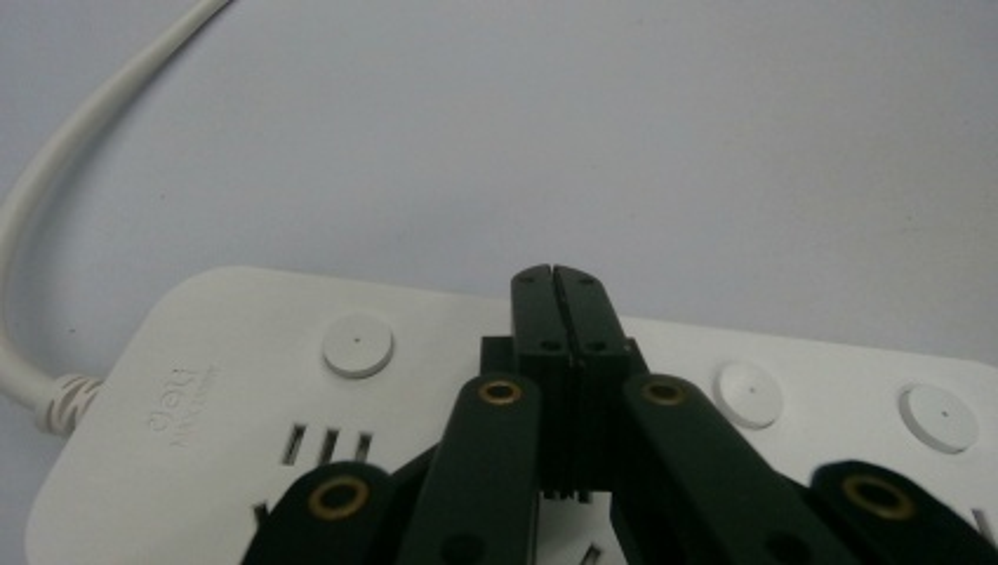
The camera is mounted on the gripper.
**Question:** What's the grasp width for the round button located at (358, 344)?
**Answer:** about 1.4 centimeters

